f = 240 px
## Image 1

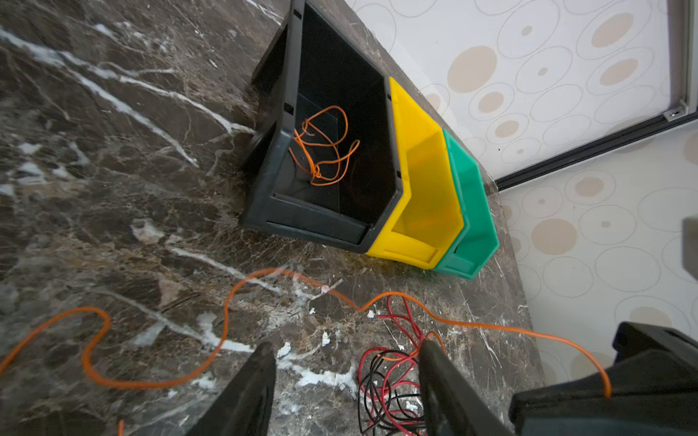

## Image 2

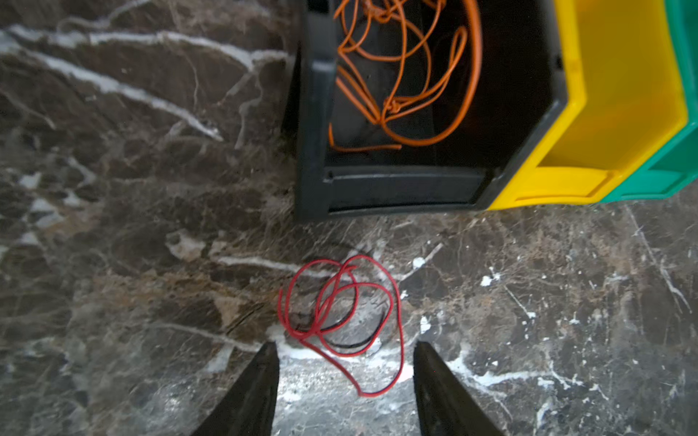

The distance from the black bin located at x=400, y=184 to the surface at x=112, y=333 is 5.8 inches.
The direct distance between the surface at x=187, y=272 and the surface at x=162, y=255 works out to 0.5 inches.
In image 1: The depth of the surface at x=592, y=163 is 27.8 inches.
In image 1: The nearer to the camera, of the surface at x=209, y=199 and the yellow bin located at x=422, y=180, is the surface at x=209, y=199.
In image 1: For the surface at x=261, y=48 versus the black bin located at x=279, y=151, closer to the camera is the black bin located at x=279, y=151.
